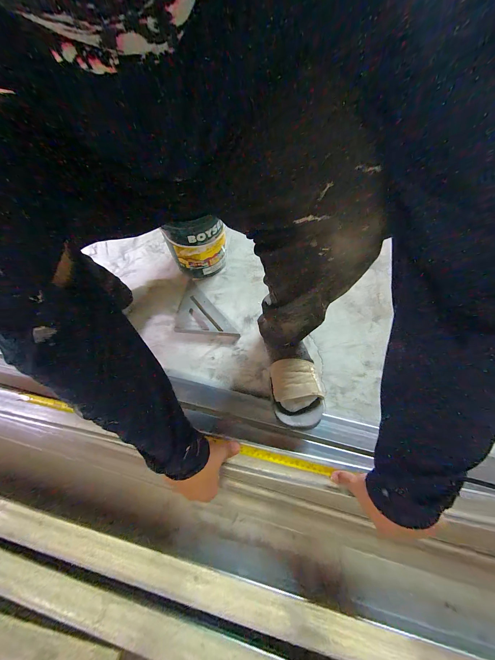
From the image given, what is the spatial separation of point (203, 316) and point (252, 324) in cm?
13.8

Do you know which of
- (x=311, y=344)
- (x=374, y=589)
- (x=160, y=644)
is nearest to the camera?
(x=160, y=644)

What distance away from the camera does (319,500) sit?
17.24 inches

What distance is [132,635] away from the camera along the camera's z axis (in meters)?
0.341

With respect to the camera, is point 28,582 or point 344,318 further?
point 344,318

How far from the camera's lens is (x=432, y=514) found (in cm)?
25.6

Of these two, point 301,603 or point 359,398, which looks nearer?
point 301,603

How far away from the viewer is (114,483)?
423 millimetres

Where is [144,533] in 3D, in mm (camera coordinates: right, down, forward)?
(-171, 338, 394)

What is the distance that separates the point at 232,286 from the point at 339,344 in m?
0.323

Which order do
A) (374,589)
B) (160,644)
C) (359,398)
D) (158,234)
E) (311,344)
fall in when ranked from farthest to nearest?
(158,234) > (311,344) > (359,398) > (374,589) > (160,644)

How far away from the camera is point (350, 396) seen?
527mm

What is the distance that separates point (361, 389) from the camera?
52.5 centimetres

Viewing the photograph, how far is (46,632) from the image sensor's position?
348 millimetres

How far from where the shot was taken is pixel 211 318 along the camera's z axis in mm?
648

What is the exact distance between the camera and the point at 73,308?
1.055ft

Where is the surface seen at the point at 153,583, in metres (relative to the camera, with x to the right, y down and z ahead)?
(-0.149, 0.400, 0.374)

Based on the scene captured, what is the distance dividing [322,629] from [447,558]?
0.224 m

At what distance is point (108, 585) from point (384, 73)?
2.352 ft

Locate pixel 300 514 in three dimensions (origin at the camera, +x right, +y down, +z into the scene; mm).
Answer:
(97, 339, 436)

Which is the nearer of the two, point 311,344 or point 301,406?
point 301,406

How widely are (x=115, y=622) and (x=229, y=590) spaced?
0.562 ft

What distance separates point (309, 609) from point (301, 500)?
134 mm
